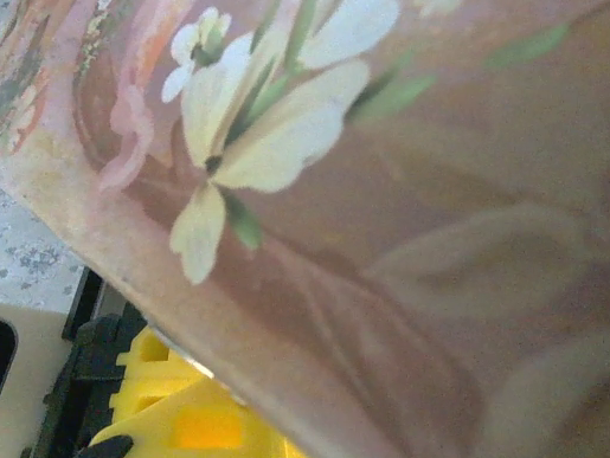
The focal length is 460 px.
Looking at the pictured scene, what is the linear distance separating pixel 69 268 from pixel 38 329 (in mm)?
620

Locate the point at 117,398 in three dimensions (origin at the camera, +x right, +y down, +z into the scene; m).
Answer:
(-0.052, 0.047, 0.132)

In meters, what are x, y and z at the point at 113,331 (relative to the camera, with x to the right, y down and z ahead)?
(-0.057, 0.031, 0.141)

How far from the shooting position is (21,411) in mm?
136

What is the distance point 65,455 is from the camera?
133mm

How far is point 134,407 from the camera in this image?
12.5 centimetres

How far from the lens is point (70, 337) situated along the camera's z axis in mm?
157

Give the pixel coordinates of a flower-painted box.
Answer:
(443,162)

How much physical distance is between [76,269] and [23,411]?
0.633 m

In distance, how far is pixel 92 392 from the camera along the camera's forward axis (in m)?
0.140

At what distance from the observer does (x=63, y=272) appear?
702mm

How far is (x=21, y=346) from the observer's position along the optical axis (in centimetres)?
14.0

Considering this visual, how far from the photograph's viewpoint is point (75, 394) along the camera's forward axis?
0.138m
